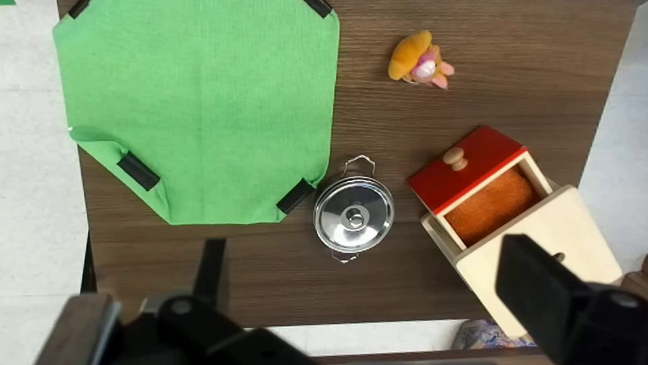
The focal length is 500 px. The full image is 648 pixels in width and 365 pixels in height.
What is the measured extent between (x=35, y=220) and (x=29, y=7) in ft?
1.814

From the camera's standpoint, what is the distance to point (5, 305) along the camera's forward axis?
1386 mm

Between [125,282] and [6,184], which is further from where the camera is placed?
[6,184]

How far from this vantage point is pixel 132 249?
1.986 ft

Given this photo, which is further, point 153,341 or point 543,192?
point 543,192

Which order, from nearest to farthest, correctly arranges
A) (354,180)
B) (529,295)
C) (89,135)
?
(529,295) < (89,135) < (354,180)

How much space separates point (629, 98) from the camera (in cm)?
149.0

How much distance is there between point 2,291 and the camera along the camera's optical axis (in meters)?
1.365

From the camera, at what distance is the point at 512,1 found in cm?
59.0

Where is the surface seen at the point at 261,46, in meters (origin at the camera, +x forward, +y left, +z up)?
(0.550, 0.070, 0.149)

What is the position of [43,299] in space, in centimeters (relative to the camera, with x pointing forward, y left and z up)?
(140.1, 82.9, -34.6)

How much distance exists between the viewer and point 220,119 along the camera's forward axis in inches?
22.32

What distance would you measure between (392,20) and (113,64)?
0.310m

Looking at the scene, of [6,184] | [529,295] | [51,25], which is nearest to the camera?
[529,295]

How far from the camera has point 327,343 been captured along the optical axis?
167.2 cm

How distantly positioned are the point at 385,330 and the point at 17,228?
1.177m

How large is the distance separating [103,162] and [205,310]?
0.487 m

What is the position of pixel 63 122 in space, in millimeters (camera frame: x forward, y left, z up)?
(1205, 653, 150)

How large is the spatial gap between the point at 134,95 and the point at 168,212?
141mm

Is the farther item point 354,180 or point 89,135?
point 354,180

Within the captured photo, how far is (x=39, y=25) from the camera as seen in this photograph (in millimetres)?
1106

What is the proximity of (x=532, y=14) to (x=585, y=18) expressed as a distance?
2.56 inches

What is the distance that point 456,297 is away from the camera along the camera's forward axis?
0.737 meters
